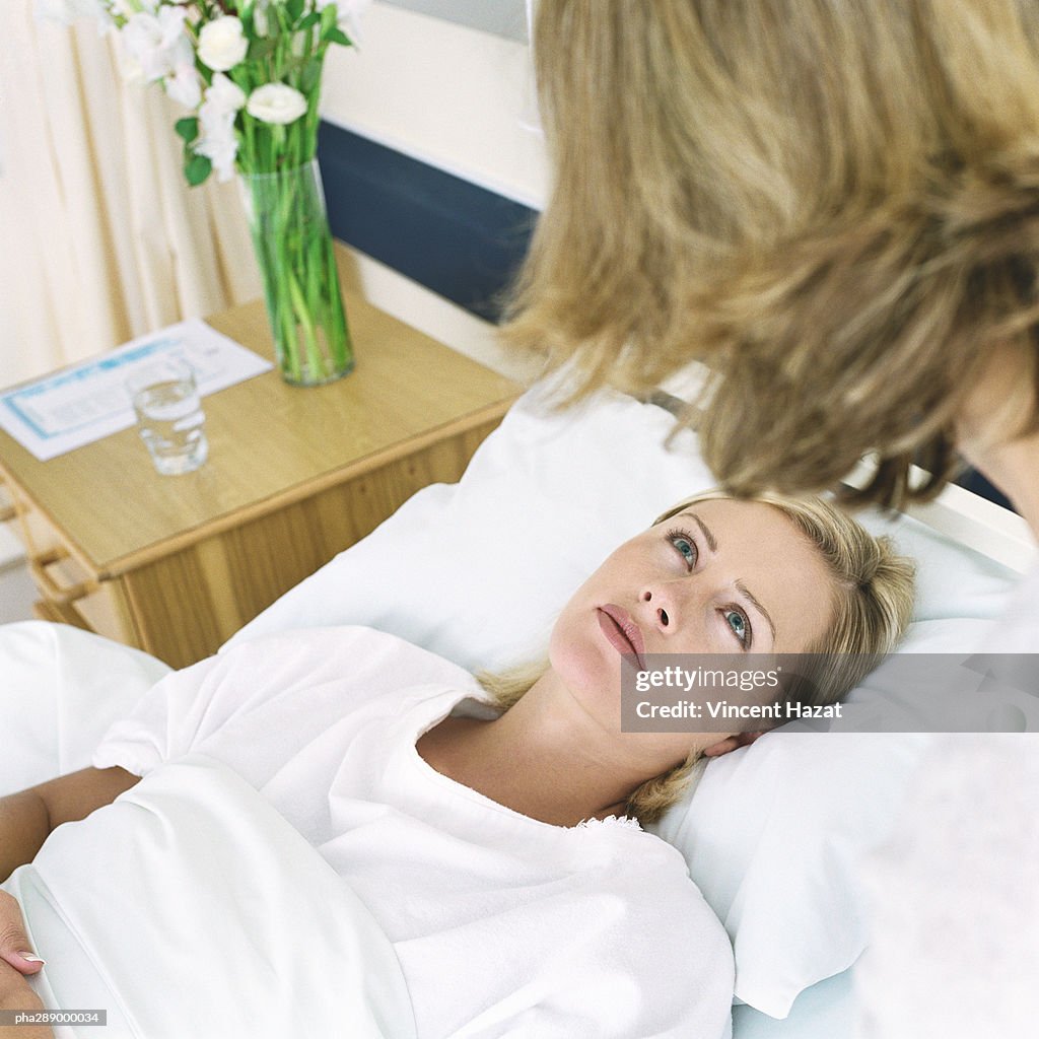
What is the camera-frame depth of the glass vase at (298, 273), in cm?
189.9
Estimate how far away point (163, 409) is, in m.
1.863
